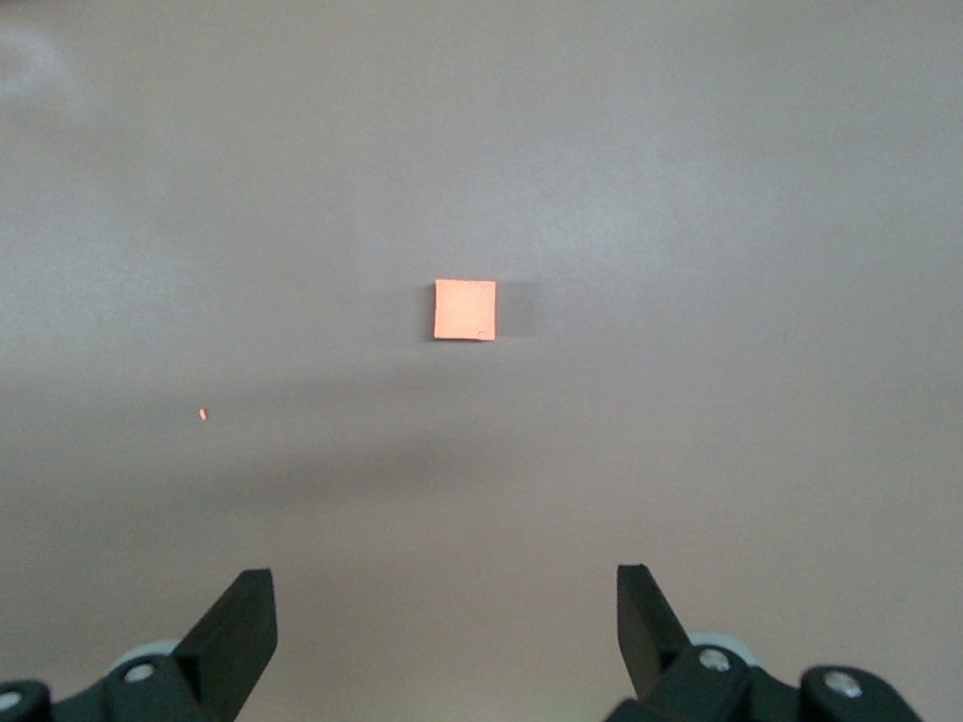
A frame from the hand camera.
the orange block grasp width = 5.9 cm
